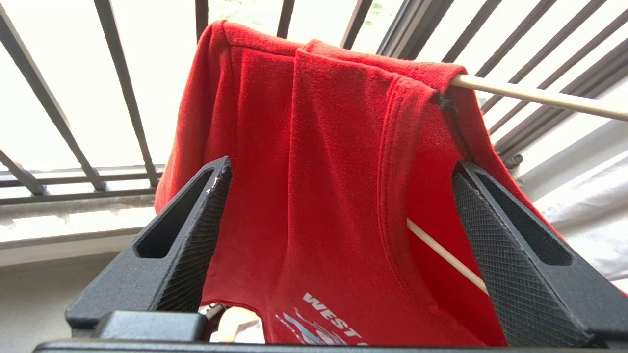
depth at point x=42, y=188 = 827 mm
point x=261, y=16 camera depth = 681 mm
farther target (point x=105, y=178, point x=58, y=279) = point x=58, y=279
sensor-to-point x=132, y=169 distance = 902 mm
depth to point x=94, y=217 = 879 mm
point x=233, y=335 camera distance = 745 mm
